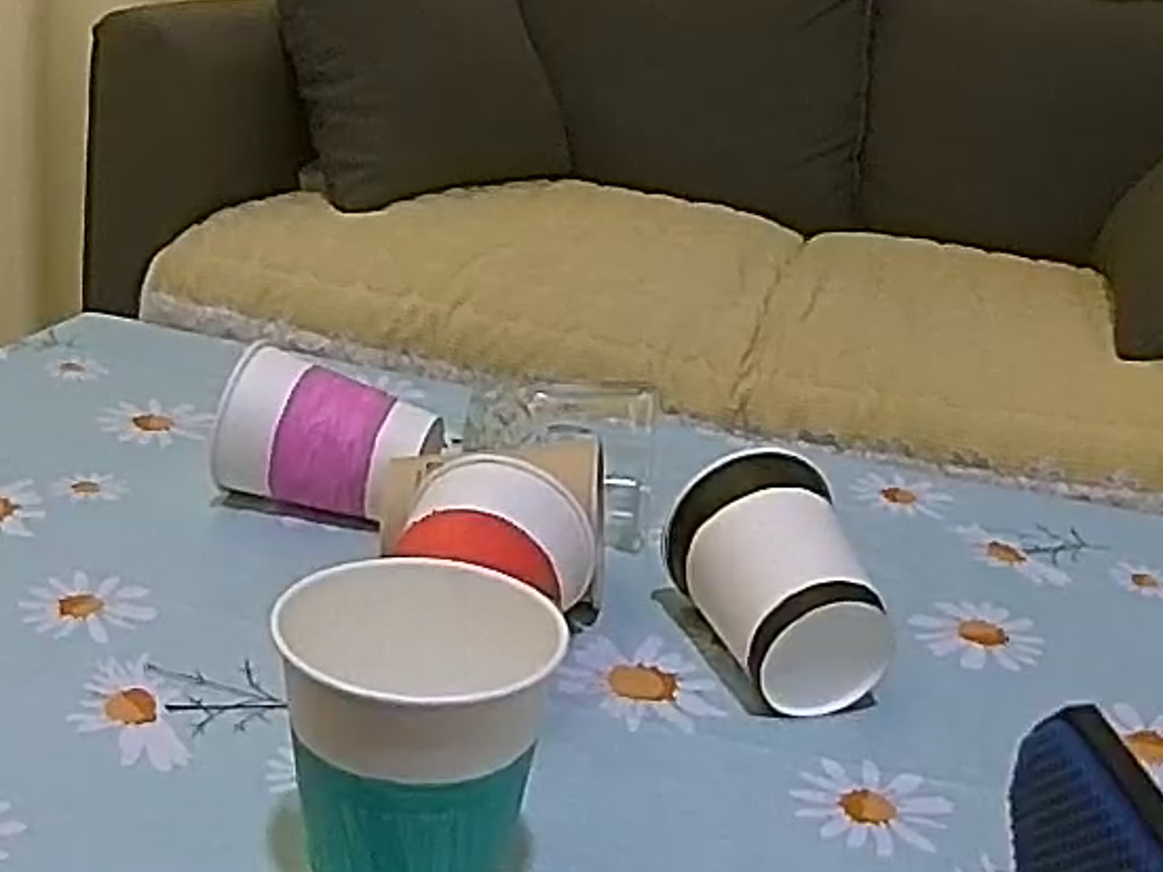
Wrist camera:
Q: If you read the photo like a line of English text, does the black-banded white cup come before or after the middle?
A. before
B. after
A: B
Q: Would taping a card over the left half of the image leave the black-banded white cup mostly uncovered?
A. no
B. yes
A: B
